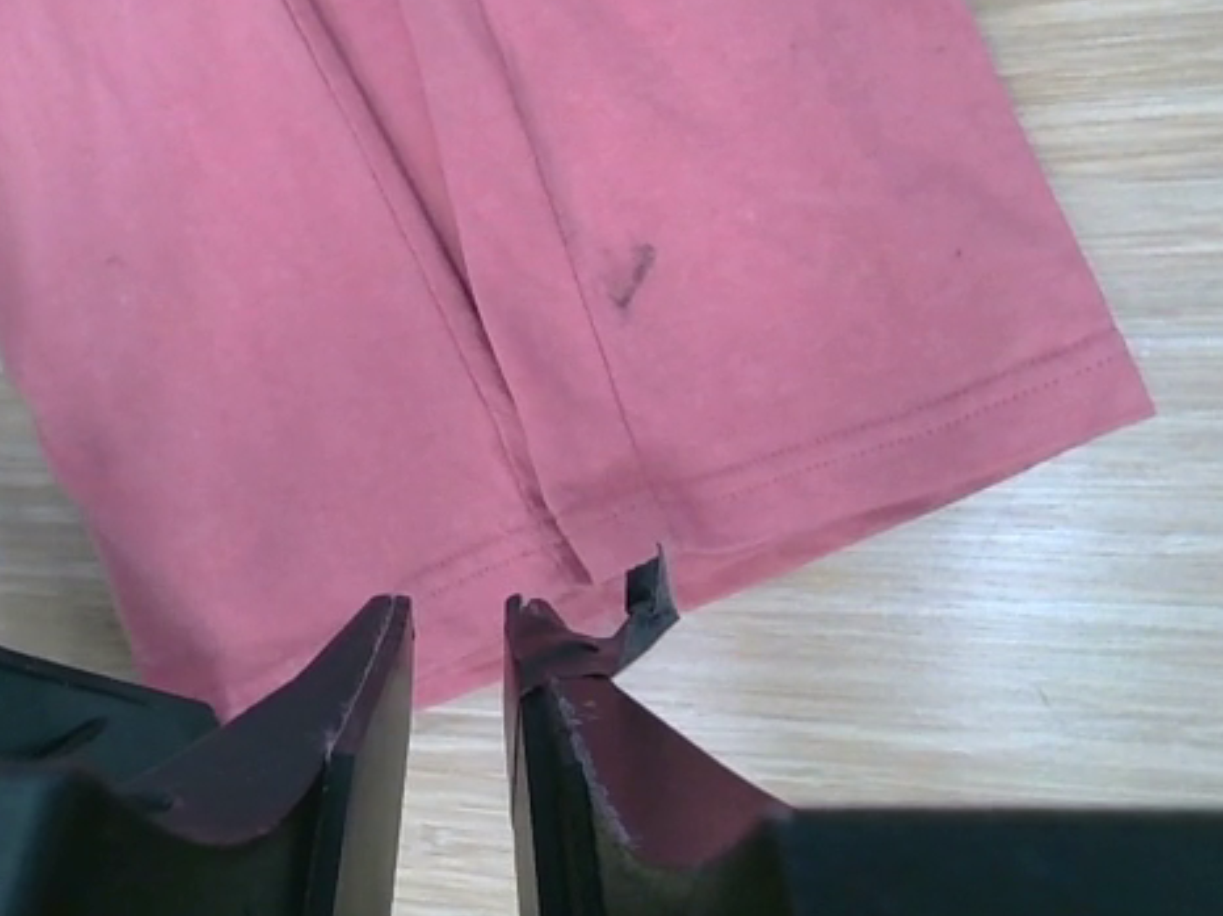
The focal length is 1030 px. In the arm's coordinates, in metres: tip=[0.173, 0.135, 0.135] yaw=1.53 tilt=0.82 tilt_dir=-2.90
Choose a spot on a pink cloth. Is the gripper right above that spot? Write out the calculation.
Pink cloth: at (447, 240)
Where the gripper would land: (593, 529)
Offset right in the image ~ -0.040 m
Offset up in the image ~ 0.074 m
Image right, in the arm's axes = (cos(yaw), sin(yaw)) = (cos(1.53), sin(1.53)) = (0.041, 0.999)
Image up, in the arm's axes = (-sin(yaw), cos(yaw)) = (-0.999, 0.041)
Move = offset right * image right + offset up * image up = -0.040 * (0.041, 0.999) + 0.074 * (-0.999, 0.041) = (-0.076, -0.037) m
Goal = tip + move = (0.173, 0.135) + (-0.076, -0.037) = (0.097, 0.098) m
Distance to move = sqrt((-0.076)**2 + (-0.037)**2) = 0.085 m
Lined up (within 0.02 m)? 0.085 >= 0.02, so no
